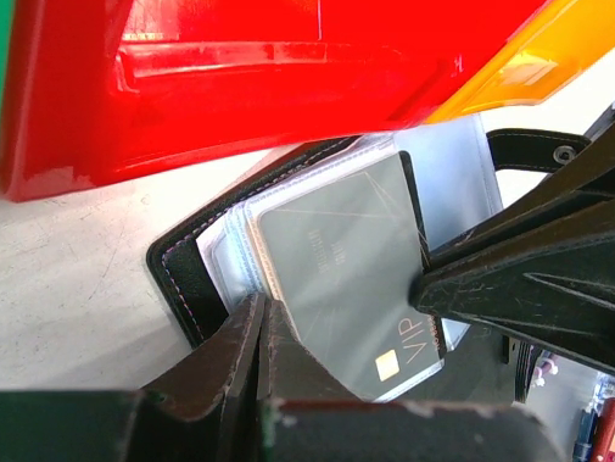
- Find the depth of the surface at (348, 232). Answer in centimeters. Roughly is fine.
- 16 centimeters
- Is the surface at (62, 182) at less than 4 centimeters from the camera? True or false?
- False
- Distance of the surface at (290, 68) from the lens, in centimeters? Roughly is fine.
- 9 centimeters
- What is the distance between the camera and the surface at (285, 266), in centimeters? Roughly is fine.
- 15 centimeters
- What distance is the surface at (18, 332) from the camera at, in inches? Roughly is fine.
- 4 inches
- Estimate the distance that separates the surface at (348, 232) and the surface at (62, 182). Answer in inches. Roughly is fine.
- 4 inches
